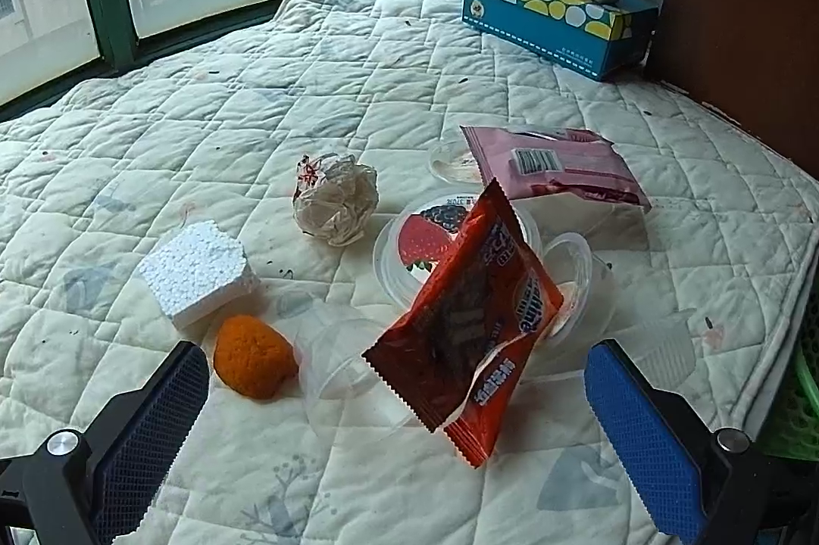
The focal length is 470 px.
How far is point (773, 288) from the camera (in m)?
0.270
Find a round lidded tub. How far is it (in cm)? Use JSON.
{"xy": [436, 234], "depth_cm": 26.9}
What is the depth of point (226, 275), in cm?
25.6
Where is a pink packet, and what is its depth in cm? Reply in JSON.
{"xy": [554, 166], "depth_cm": 28.8}
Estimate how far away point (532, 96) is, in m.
0.459
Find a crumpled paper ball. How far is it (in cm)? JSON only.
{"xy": [336, 197], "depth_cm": 28.6}
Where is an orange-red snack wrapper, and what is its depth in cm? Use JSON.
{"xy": [467, 321], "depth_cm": 20.1}
